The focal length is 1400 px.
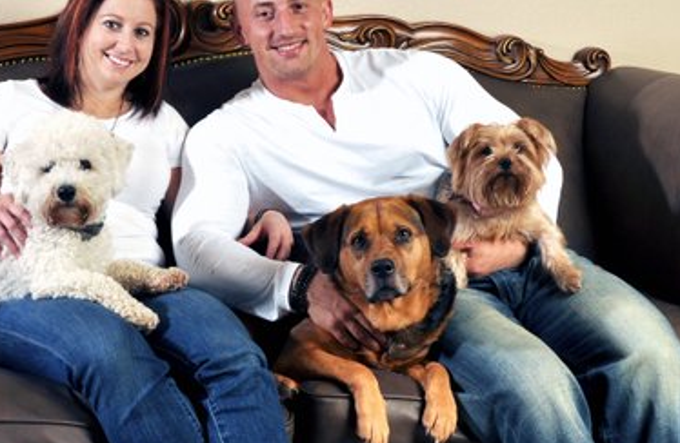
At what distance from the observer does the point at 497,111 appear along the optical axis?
9.19 ft

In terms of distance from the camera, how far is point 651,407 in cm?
231

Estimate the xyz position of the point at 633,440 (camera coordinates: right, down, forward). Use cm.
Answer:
(48, 36, 232)

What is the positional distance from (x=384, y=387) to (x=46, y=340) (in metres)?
0.55

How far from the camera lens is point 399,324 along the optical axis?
2347mm

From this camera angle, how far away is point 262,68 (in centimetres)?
276

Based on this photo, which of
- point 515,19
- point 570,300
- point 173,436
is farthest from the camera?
point 515,19

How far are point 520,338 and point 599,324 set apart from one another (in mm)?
159

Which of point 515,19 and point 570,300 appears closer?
point 570,300

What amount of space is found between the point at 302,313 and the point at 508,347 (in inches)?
15.4

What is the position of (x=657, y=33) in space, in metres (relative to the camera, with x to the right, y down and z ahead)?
(0.75, -0.44, 3.44)

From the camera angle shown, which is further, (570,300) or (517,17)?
(517,17)

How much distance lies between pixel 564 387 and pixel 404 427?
0.86 ft

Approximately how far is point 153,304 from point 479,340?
0.55 m

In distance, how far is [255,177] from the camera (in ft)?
8.92

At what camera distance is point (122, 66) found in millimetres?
2586

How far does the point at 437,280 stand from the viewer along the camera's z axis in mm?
2386

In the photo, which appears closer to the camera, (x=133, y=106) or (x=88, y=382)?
(x=88, y=382)

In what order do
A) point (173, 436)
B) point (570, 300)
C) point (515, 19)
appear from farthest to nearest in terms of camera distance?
point (515, 19) > point (570, 300) > point (173, 436)

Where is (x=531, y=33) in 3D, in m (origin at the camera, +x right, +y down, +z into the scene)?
(0.44, -0.44, 3.35)

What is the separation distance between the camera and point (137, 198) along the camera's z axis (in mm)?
2643

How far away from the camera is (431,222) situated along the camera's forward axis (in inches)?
93.5

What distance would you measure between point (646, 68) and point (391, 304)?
129 centimetres
